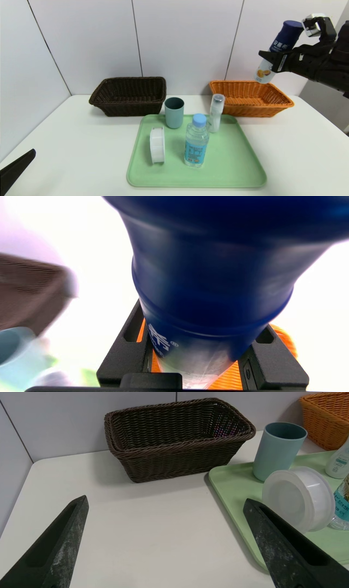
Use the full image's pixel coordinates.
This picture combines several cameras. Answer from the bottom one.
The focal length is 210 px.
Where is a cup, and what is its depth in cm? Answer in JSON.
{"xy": [278, 449], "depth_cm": 38.1}
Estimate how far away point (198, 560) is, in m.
0.327
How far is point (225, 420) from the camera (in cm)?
49.6
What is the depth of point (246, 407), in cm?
55.5
